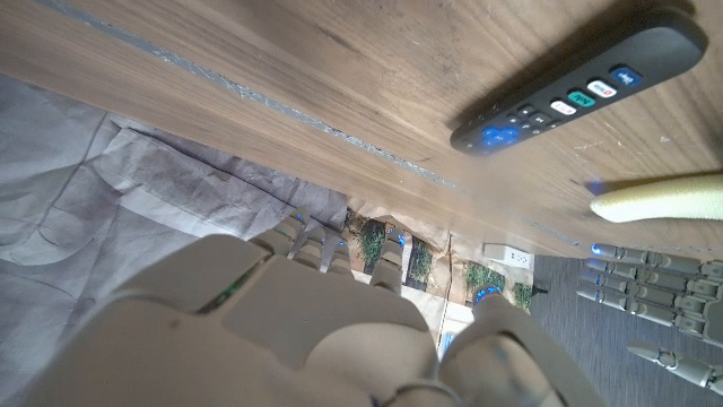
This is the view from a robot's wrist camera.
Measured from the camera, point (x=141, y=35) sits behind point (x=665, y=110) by 4.0 cm.
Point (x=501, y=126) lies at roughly 17.8 cm from the camera.
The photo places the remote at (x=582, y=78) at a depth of 12.8 cm.
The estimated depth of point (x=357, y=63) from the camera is 18.0 cm.
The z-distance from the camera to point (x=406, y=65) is 17.1 cm.
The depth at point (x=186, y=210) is 42.7 cm.
